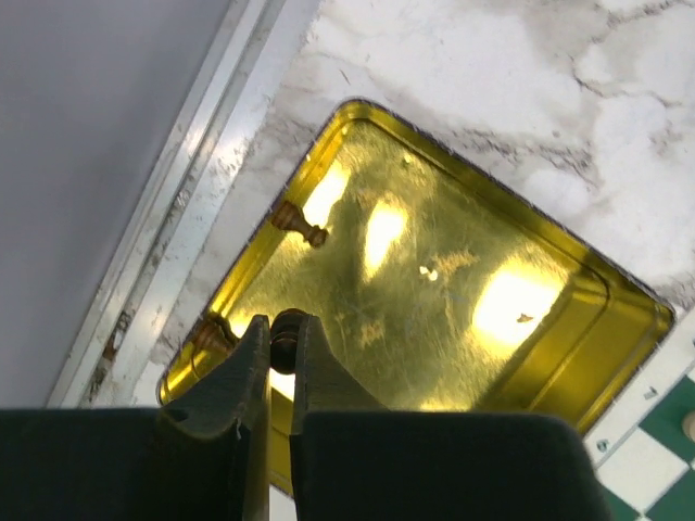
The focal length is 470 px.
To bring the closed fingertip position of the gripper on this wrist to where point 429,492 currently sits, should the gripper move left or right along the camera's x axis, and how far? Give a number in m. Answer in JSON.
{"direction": "right", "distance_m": 0.024}

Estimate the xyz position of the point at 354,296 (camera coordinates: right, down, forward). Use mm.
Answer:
(3, 20, 257)

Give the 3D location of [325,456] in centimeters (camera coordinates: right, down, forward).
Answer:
(-0.2, 1.4, 3.2)

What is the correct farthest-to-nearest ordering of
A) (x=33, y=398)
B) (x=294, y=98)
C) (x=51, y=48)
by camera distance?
(x=33, y=398) > (x=294, y=98) > (x=51, y=48)

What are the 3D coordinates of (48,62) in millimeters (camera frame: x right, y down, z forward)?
(-112, -74, 167)

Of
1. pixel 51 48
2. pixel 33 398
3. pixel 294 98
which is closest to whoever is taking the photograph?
pixel 51 48

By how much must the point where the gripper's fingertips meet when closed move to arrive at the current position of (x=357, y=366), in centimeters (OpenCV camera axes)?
(2.4, 3.8, 11.2)

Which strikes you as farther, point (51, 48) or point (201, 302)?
point (201, 302)

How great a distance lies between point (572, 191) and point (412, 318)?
0.350ft

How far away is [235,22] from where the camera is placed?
0.877 ft

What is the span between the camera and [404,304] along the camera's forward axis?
0.843ft

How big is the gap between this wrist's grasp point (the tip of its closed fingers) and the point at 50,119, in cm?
13.3

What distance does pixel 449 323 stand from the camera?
0.846ft

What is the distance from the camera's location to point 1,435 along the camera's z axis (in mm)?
31

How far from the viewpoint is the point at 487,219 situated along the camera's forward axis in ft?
0.83

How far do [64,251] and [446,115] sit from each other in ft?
0.70

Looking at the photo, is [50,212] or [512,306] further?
[512,306]

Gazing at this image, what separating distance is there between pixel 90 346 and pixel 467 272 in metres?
0.23

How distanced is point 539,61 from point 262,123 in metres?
0.15

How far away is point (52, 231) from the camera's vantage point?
0.717 feet

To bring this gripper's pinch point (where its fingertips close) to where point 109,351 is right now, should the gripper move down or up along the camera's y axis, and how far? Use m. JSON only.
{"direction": "down", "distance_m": 0.037}

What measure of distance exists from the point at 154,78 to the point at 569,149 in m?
0.22

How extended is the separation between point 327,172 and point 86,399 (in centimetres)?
20.8

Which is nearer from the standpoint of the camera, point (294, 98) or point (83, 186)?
point (83, 186)

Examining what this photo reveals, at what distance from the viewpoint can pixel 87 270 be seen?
268 millimetres

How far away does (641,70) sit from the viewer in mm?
249

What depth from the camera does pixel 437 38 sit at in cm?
24.8
